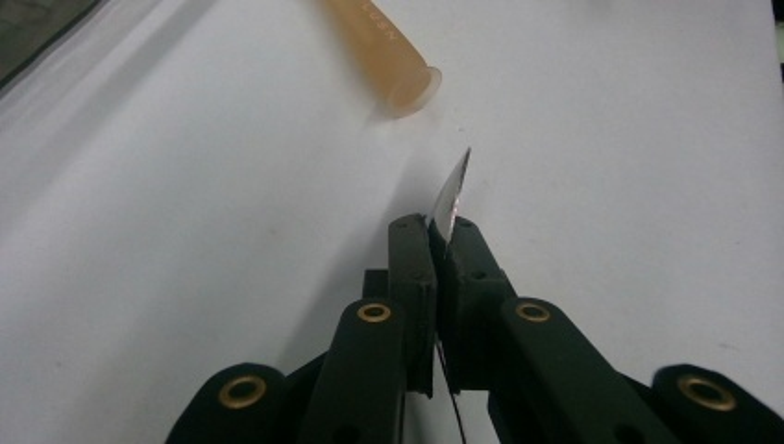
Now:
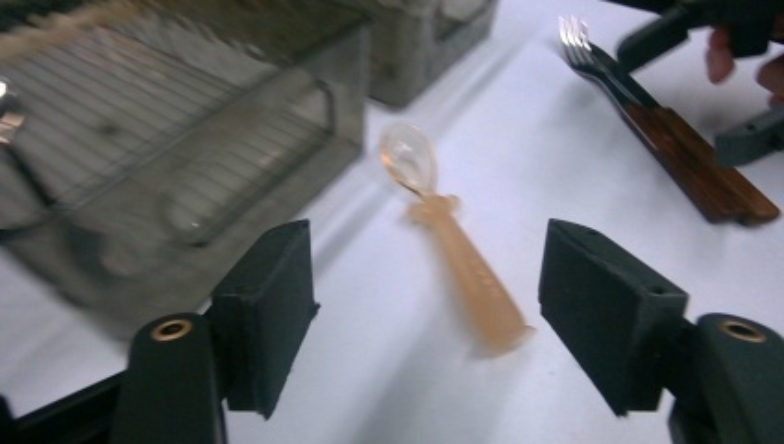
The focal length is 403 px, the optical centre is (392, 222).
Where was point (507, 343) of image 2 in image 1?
[412, 102]
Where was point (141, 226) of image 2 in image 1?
out of view
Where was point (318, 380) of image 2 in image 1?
[183, 157]
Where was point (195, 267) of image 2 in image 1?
out of view
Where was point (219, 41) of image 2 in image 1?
out of view
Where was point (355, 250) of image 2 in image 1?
[217, 15]
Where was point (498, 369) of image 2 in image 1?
[402, 128]
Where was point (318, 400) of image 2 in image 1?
[185, 178]
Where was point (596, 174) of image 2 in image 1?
out of view
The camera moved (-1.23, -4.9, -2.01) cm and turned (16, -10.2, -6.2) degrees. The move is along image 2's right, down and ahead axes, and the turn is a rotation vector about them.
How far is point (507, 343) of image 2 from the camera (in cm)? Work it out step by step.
Match in image 1: (412, 102)
Lens distortion: small
Corrected for the turn = (412, 102) rotated by (-16, 10.2, 6.2) degrees = (490, 223)
Shift in y = 223 − 343 = -120 px
Pixels from centre = 223 − 222 = 1 px
Depth = (focal length × move down − pixels from centre × move ahead) ÷ shift = (403 × (-4.9) − 1 × (-2.01)) ÷ (-120) = (-1974.7 − (-2.01)) ÷ (-120) = -1972.69 ÷ (-120) = 16.4 cm
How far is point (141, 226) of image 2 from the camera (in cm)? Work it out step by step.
Match in image 1: out of view, so can't triangulate
Depth ≈ 11.9 cm
